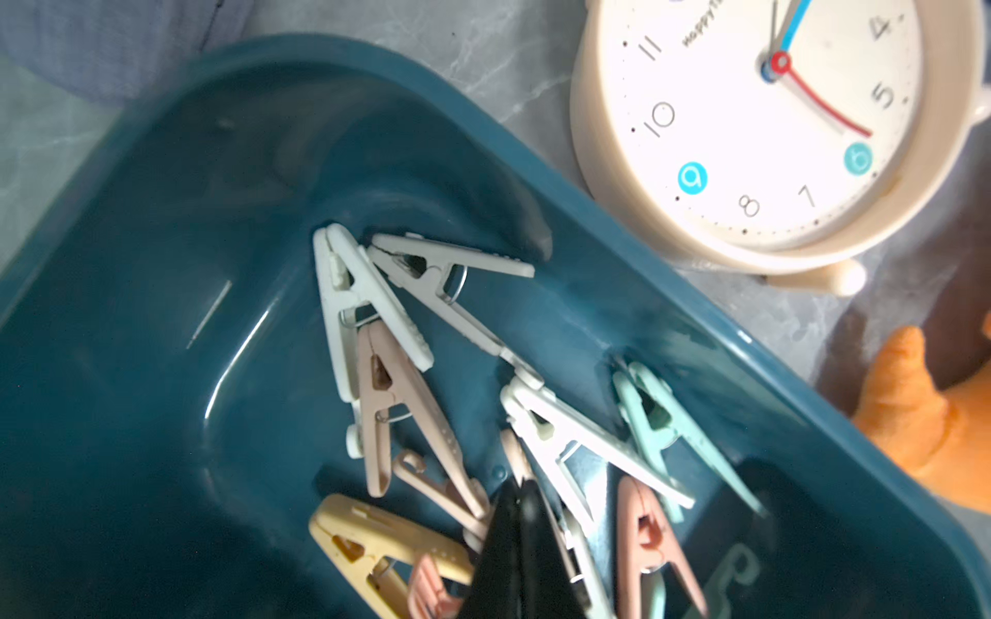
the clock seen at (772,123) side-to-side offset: 3 in right.
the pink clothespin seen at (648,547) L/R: Right.
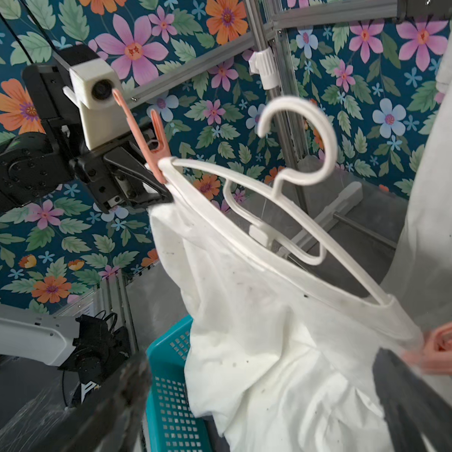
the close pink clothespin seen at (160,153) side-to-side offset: 4 in left.
